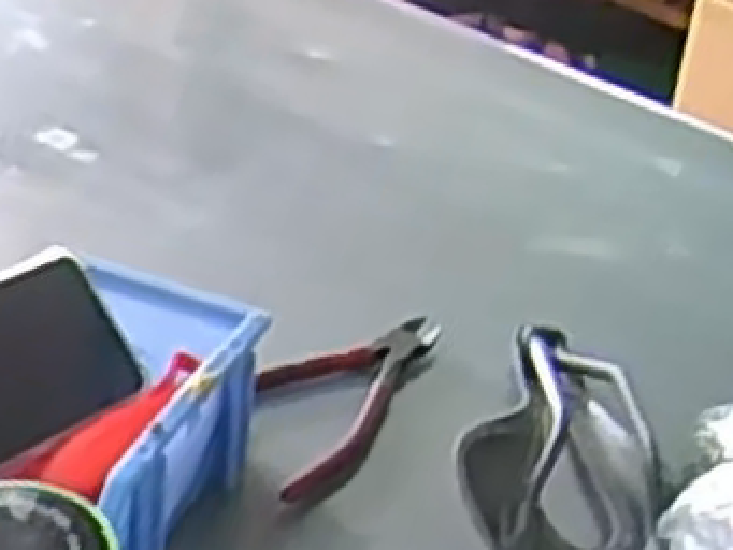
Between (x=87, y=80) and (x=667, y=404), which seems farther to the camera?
(x=87, y=80)

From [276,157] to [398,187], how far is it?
0.293 feet

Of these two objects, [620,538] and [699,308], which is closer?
[620,538]

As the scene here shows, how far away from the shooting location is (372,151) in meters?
1.035

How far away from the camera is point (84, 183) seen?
95.8cm

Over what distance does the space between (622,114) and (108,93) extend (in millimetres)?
379

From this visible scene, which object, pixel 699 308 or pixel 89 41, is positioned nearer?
pixel 699 308

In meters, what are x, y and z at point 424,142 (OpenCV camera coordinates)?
(0.039, -0.090, 1.051)

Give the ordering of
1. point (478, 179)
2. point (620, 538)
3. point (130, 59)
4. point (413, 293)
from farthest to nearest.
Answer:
point (130, 59)
point (478, 179)
point (413, 293)
point (620, 538)

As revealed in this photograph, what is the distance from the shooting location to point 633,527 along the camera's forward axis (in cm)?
69.8

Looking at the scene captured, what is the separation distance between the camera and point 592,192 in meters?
0.998

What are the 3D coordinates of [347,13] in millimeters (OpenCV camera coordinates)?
(-16, -215, 1279)

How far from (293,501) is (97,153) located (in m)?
0.371

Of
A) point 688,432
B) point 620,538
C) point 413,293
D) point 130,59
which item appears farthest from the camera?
point 130,59

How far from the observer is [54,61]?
1.112 metres

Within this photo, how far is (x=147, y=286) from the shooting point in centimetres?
72.3

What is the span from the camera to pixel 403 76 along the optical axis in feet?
3.826

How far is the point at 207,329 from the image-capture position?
71.7 cm

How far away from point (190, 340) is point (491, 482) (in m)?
0.153

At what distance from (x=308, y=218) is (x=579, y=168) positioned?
0.206 metres

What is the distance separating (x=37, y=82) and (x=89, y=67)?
0.152 feet

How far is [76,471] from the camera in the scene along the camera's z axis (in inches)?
25.61

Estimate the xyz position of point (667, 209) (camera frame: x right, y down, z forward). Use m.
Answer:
(0.192, -0.042, 0.999)
